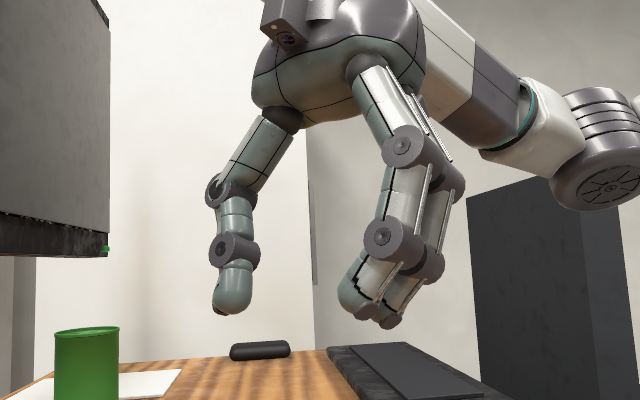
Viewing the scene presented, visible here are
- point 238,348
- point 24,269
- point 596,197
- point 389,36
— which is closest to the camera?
point 389,36

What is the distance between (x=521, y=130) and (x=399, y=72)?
27.3cm

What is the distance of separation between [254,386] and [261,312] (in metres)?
0.610

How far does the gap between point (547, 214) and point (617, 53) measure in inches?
121.20

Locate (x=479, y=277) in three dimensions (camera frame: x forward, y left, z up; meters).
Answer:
(1.349, -0.436, -0.212)

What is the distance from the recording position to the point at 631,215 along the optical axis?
10.804 feet

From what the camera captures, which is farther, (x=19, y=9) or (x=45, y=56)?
(x=45, y=56)

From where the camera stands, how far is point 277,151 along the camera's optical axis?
9.96 inches

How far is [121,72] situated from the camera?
5.328 ft

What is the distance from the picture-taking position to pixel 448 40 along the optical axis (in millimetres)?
401

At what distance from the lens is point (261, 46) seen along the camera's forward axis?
5.558 feet

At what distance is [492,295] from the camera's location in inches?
50.28

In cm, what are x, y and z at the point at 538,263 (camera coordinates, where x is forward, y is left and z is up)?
(106.3, -47.0, -13.7)

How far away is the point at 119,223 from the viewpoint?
5.127ft

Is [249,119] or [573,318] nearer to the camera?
[573,318]

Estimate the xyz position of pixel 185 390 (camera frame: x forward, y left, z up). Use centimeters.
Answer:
(96.9, 26.4, -37.4)

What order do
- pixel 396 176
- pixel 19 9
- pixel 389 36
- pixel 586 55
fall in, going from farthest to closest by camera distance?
pixel 586 55
pixel 19 9
pixel 389 36
pixel 396 176

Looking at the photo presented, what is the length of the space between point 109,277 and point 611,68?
3.462 m

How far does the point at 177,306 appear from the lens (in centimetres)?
155.2

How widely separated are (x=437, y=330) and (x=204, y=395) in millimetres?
2350

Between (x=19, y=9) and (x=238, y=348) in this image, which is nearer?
(x=19, y=9)

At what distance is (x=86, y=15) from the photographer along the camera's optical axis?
3.161 feet

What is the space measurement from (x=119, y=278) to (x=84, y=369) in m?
1.137
